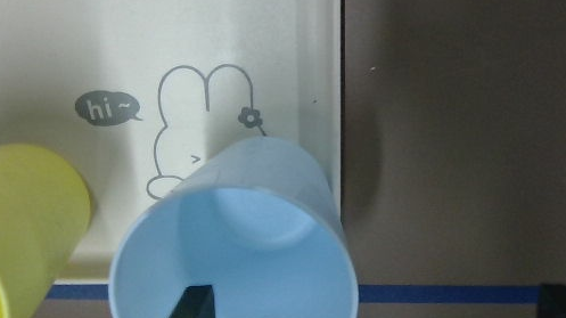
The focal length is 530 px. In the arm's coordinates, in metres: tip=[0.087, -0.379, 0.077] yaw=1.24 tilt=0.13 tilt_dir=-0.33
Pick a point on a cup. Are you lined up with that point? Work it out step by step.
Cup: at (249, 228)
Where the gripper would land: (366, 190)
Error right in the picture ≈ -0.052 m
Error up in the picture ≈ -0.014 m
Picture right, in the arm's axes = (cos(yaw), sin(yaw)) = (cos(1.24), sin(1.24)) = (0.325, 0.946)
Picture up, in the arm's axes = (-sin(yaw), cos(yaw)) = (-0.946, 0.325)
Move = error right × picture right + error up × picture up = -0.052 × (0.325, 0.946) + (-0.014) × (-0.946, 0.325) = (-0.004, -0.054) m
Target = tip + move = (0.087, -0.379) + (-0.004, -0.054) = (0.083, -0.433) m
Length of the move = √((-0.004)² + (-0.054)²) = 0.054 m
Lined up (within 0.02 m)? 0.054 ≥ 0.02, so no
